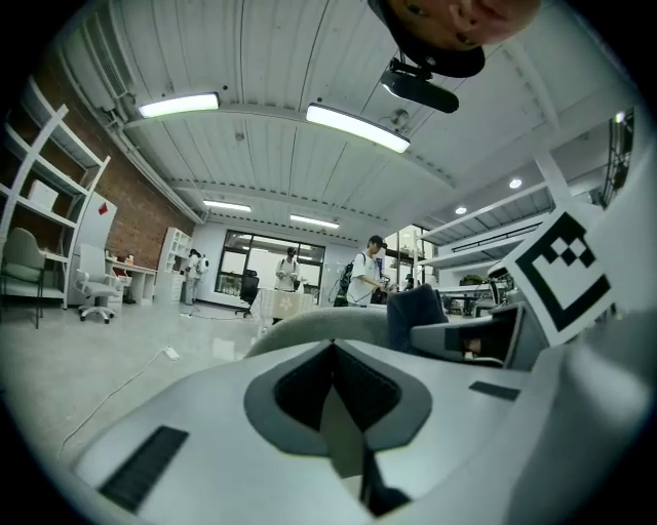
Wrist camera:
depth offset the spot at (225,358) relative to the cloth located at (410,317): 117 centimetres
closer: the spot at (351,216) or the spot at (323,134): the spot at (323,134)
viewer distance to the spot at (433,169): 193 centimetres
the spot at (194,194) range from camera: 314 centimetres
measured depth of the spot at (313,158): 222 centimetres
the spot at (187,289) depth estimate: 334 centimetres
Euclidean distance the spot at (433,169) to the cloth located at (410,317): 281 centimetres
